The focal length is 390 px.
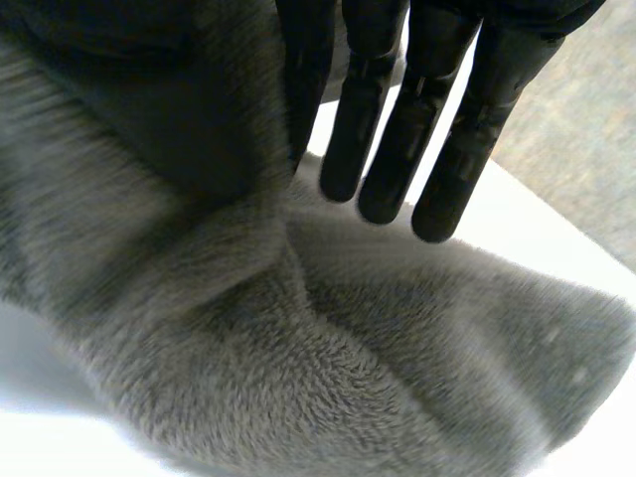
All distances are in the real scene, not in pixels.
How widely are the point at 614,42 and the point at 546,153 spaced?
0.18 meters

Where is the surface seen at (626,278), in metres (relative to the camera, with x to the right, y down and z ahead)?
(0.399, 0.056, 0.495)

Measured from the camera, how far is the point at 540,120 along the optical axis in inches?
27.28

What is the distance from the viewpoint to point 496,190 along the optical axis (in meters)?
0.59

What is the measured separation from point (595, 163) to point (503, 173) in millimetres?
145

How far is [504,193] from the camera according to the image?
1.952 feet

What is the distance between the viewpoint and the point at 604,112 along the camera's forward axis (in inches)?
23.41

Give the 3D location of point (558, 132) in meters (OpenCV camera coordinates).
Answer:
(0.415, -0.174, 0.658)

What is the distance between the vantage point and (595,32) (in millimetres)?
628

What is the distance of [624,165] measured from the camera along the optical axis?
558 mm

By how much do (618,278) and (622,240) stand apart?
0.10m

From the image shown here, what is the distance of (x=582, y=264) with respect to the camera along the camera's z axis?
469 millimetres

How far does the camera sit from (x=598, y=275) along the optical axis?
458 millimetres

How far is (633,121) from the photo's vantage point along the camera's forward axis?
557 millimetres

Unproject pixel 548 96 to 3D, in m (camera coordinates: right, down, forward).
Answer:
(0.413, -0.245, 0.687)
